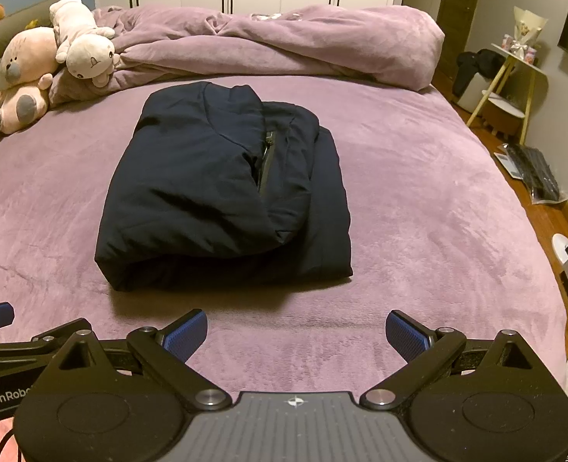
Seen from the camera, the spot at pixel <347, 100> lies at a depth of 62.6cm.
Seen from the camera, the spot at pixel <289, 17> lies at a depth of 94.2cm.
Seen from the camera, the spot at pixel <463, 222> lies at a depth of 36.3cm.
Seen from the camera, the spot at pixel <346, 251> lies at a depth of 29.3cm.
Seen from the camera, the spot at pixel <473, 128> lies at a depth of 172.6cm.
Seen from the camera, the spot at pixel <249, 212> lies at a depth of 24.0cm.
